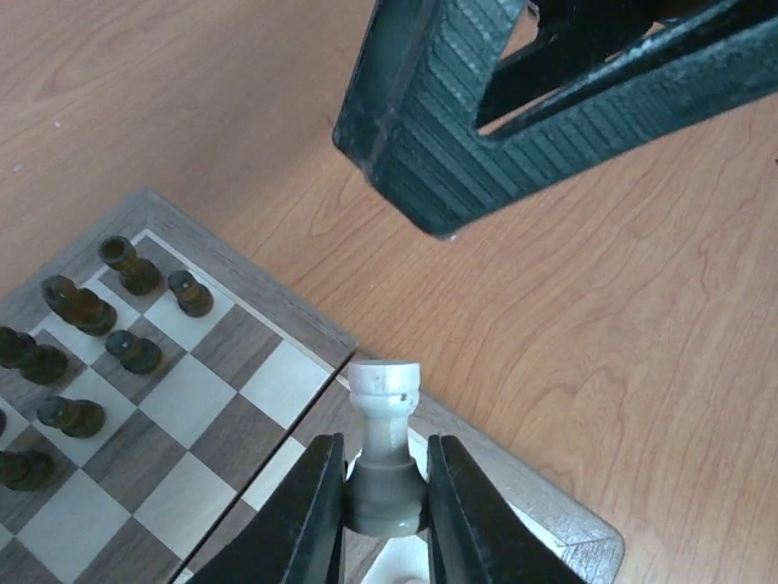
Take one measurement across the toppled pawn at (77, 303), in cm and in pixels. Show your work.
Physical size ≈ 1.5 cm
Endpoints: (67, 322), (86, 290)
Size in pixels = sqrt((86 - 67)^2 + (322 - 290)^2) = 37 px
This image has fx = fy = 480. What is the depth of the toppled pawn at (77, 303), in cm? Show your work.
Distance = focal length * physical size / size in pixels = 480 * 1.5 / 37 = 19.5 cm
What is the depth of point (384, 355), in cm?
24.7
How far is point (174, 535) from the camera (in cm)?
18.5
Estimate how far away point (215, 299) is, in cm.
22.5
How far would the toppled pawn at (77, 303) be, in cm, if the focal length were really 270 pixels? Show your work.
Distance = focal length * physical size / size in pixels = 270 * 1.5 / 37 = 10.9 cm
